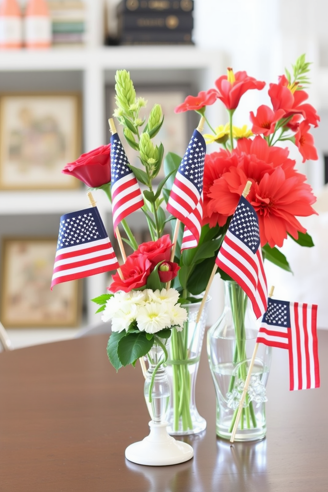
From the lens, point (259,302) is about 117.3 cm away.
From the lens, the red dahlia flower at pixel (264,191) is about 116.4 cm away.
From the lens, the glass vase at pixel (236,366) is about 122.1 cm away.
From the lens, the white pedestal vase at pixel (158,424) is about 115.9 cm away.
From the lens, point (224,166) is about 119.4 cm away.
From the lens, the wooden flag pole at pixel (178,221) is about 118.4 cm away.
